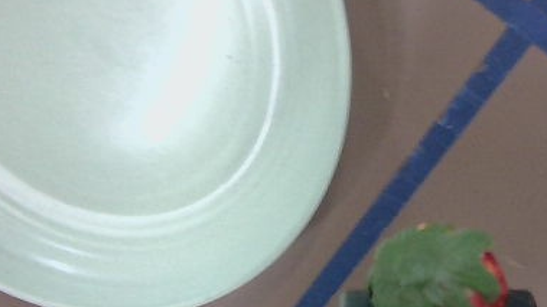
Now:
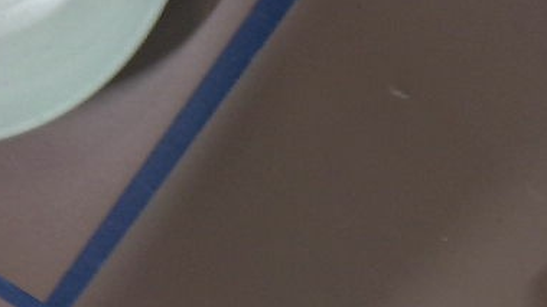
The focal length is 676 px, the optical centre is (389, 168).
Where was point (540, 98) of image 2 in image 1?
out of view
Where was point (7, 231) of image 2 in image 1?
out of view
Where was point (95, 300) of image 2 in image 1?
out of view
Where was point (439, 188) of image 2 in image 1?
out of view
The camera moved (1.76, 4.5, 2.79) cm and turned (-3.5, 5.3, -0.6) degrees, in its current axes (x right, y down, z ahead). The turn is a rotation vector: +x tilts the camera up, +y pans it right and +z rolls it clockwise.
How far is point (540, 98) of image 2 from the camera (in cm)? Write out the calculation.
Match in image 1: out of view, so can't triangulate
Depth ~ 22.2 cm
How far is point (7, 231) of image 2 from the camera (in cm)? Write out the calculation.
Match in image 1: out of view, so can't triangulate
Depth ~ 25.7 cm
